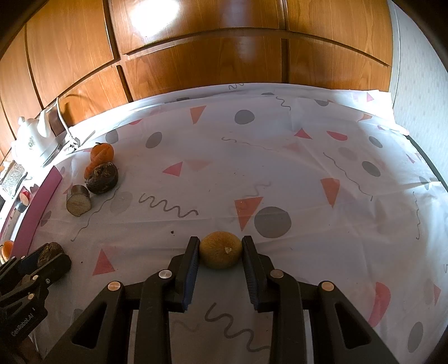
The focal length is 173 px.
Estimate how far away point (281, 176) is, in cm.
16.1
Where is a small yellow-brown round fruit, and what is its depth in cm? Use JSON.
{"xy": [221, 253], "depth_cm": 10.3}
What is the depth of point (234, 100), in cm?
23.9
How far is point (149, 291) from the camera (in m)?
0.062
